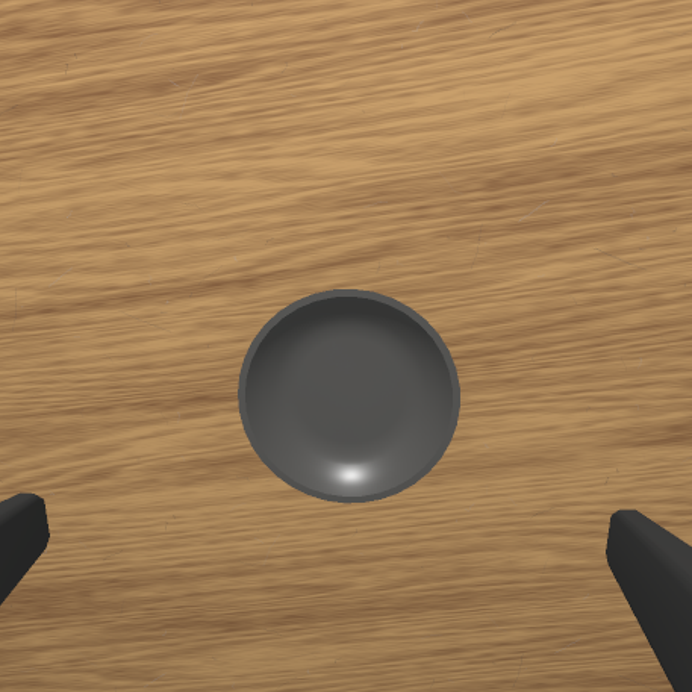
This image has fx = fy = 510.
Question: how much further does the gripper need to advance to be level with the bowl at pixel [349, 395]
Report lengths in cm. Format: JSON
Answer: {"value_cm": 12.0}

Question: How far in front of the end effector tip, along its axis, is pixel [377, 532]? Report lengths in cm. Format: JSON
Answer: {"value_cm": 11.9}

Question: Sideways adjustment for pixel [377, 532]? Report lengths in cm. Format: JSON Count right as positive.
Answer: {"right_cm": 1.1}

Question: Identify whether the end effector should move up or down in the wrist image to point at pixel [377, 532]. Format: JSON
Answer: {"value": "down"}

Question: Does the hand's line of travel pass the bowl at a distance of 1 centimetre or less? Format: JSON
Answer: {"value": false}

